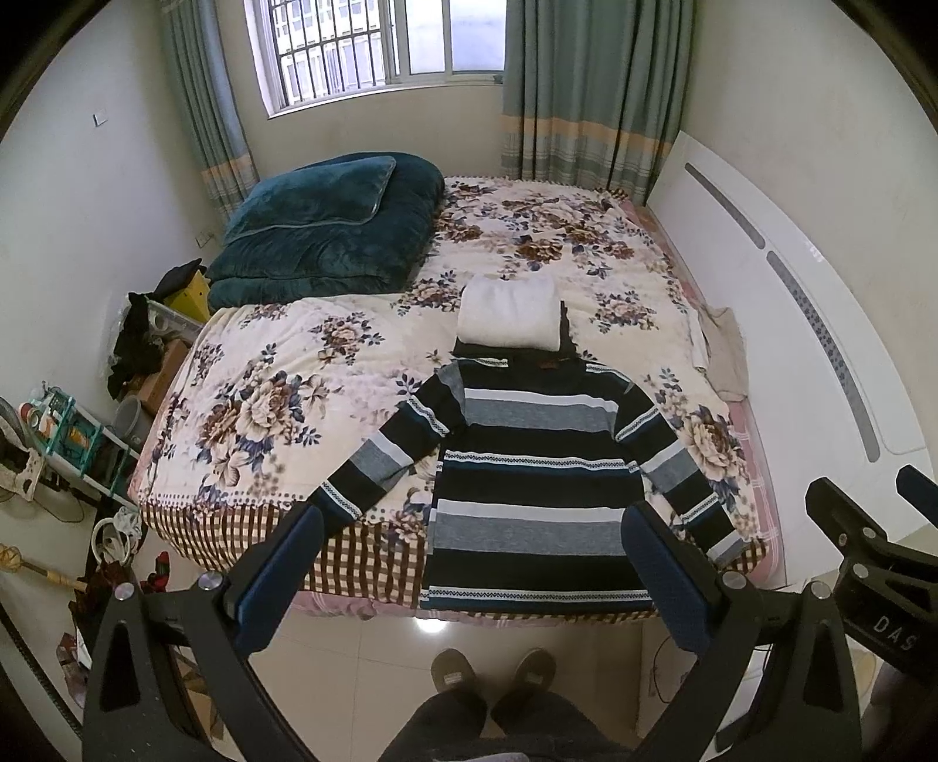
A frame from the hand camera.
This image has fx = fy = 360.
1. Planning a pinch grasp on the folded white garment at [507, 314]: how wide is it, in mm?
246 mm.
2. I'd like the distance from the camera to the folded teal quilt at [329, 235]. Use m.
0.98 m.
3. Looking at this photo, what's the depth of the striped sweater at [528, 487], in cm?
68 cm.
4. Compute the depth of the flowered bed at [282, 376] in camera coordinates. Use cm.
87 cm.
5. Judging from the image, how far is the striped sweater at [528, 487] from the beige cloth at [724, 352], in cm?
72 cm.
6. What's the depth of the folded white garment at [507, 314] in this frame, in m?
0.85 m.
